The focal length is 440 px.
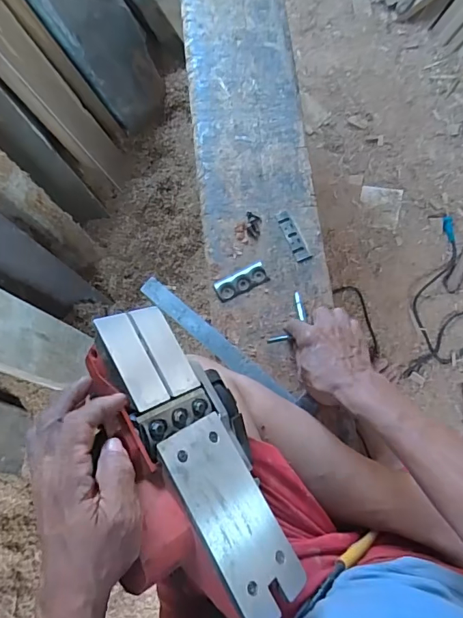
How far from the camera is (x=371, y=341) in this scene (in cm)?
123.3

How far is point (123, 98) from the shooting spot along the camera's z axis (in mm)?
1206

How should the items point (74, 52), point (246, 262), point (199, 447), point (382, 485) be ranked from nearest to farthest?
point (199, 447)
point (382, 485)
point (246, 262)
point (74, 52)

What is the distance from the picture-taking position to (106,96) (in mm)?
1162

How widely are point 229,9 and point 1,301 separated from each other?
65.7 cm

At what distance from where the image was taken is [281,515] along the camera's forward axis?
1.522 feet

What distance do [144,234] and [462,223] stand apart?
901mm

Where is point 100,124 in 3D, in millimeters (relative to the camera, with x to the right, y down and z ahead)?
(-347, -486, 1166)

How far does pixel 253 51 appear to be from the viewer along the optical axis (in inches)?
29.56

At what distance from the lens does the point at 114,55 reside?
1.127 meters

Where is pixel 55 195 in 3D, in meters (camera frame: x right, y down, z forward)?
(-0.427, -0.275, 1.072)

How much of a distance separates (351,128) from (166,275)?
75.8 cm

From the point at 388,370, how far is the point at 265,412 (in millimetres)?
799

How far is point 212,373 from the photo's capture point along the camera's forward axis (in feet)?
1.479

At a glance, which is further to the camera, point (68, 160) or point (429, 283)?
point (429, 283)

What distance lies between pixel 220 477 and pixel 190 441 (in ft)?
0.132

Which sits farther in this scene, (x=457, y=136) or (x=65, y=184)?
(x=457, y=136)

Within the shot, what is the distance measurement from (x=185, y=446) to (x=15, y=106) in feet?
2.936

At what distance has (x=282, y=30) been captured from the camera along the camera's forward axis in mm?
759

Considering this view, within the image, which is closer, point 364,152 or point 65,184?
point 65,184

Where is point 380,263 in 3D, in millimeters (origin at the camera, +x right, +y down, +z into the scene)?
(434, -133, 1288)

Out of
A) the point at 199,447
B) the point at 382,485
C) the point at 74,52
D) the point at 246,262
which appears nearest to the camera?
the point at 199,447

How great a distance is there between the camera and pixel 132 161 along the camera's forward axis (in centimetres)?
124.1
